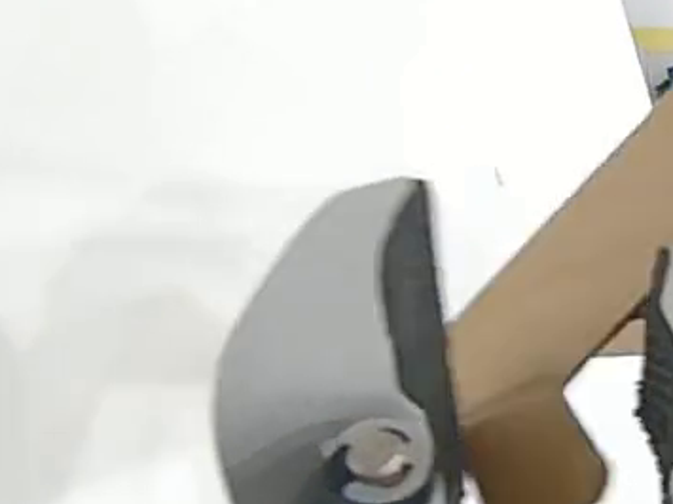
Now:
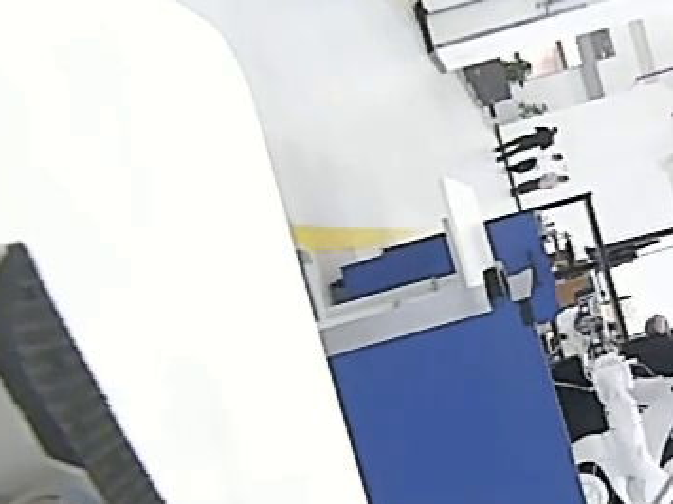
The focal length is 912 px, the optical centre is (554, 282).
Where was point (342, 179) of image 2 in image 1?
out of view
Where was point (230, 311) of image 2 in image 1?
[575, 77]
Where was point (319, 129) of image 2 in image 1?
out of view
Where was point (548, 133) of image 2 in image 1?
out of view
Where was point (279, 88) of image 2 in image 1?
out of view
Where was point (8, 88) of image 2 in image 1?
out of view
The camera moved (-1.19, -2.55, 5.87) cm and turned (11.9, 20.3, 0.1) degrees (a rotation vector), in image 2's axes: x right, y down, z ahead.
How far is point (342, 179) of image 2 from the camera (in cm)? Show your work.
In image 1: out of view, so can't triangulate
Estimated depth: about 379.2 cm
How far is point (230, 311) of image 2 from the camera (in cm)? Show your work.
In image 1: (575, 77)
Lens distortion: small
Corrected for the turn = (575, 77) rotated by (-11.9, -20.3, -0.1) degrees = (243, 266)
Disparity in y = 266 - 311 = -45 px
Pixels from centre = 266 - 282 = -16 px
Depth = (focal length * move down - pixels from centre * move ahead) / disparity = (912 * (-2.55) - (-16) * 5.87) / (-45) = (-2325.6 - (-93.92)) / (-45) = -2231.68 / (-45) = 49.6 cm
